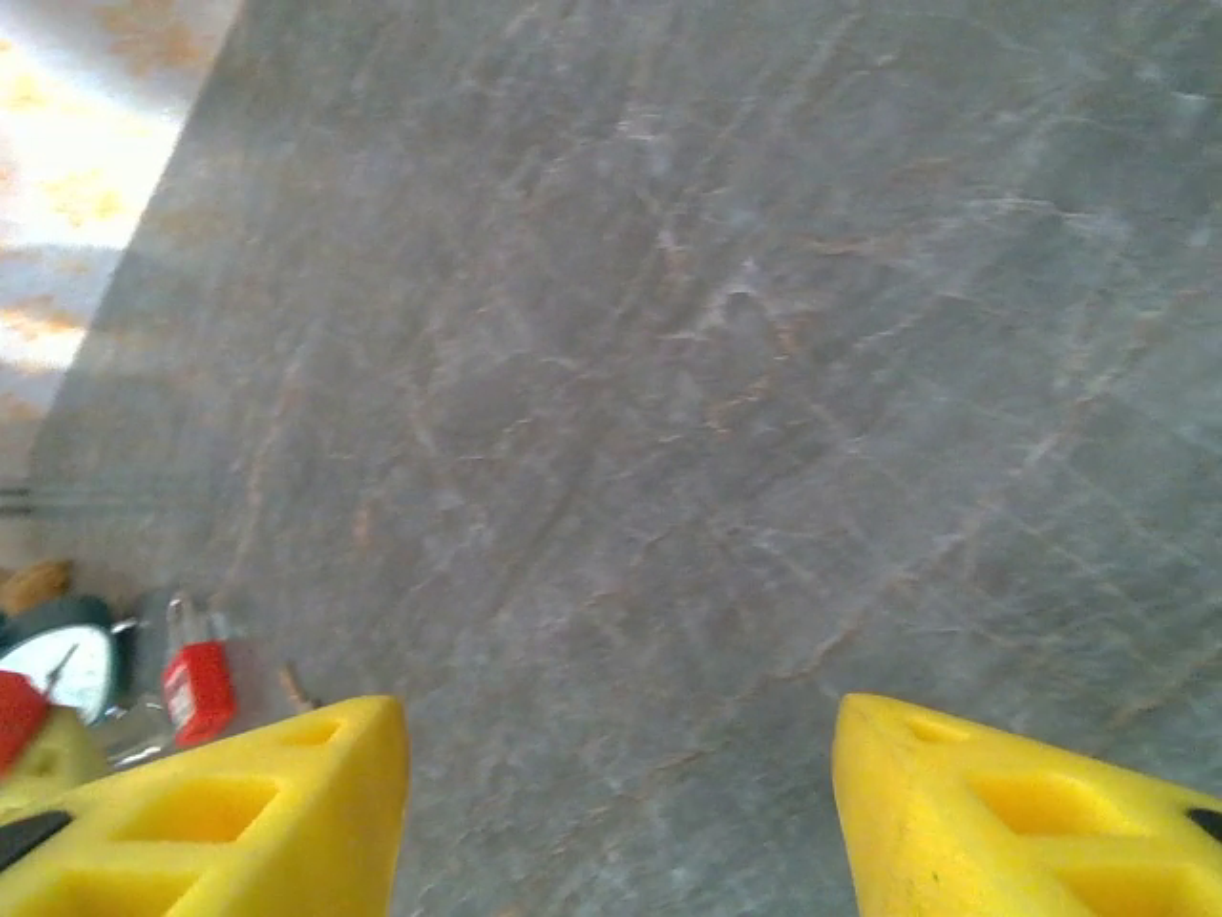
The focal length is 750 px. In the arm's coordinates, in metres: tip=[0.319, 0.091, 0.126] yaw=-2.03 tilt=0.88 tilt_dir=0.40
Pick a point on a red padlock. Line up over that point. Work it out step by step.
Red padlock: pixel (197, 682)
Where the gripper would land: (937, 629)
Error right in the image ≈ -0.391 m
Error up in the image ≈ -0.068 m
Image right, in the arm's axes = (cos(yaw), sin(yaw)) = (cos(-2.03), sin(-2.03)) = (-0.443, -0.896)
Image up, in the arm's axes = (-sin(yaw), cos(yaw)) = (0.896, -0.443)
Move = error right × image right + error up × image up = -0.391 × (-0.443, -0.896) + (-0.068) × (0.896, -0.443) = (0.112, 0.380) m
New position = tip + move = (0.319, 0.091) + (0.112, 0.380) = (0.431, 0.471) m
Distance to move = √(0.112² + 0.380²) = 0.396 m
Lined up before the move (within 0.02 m)? 0.396 ≥ 0.02, so no
